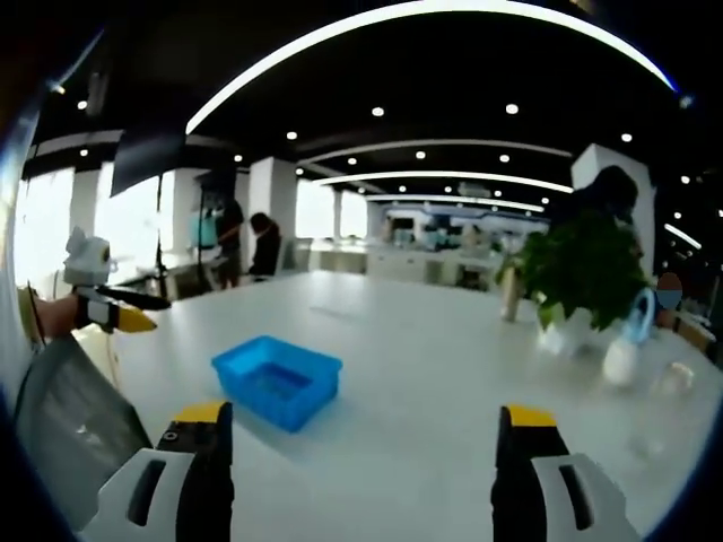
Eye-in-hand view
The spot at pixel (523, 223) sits 4337 mm from the camera.
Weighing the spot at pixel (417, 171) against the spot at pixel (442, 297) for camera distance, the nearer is the spot at pixel (442, 297).
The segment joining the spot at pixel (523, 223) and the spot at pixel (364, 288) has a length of 5095 mm.
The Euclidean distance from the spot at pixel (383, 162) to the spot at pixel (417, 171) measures 716 mm.
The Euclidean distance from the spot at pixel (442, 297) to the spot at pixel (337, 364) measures 683 mm.
